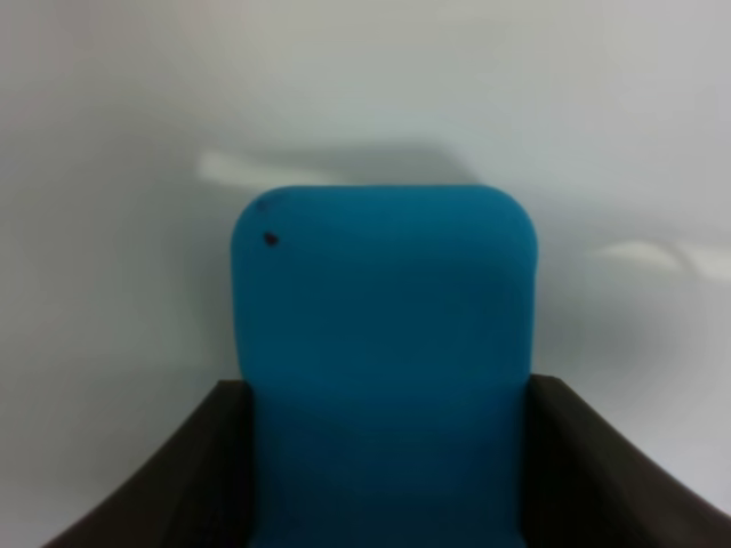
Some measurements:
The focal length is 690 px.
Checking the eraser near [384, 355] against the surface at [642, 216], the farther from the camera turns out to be the surface at [642, 216].
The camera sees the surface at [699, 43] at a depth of 132 mm.
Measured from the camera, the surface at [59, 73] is 131 mm away.
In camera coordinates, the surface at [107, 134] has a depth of 133 mm.
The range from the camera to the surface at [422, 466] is 115 mm.
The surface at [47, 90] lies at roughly 132 mm from the camera.
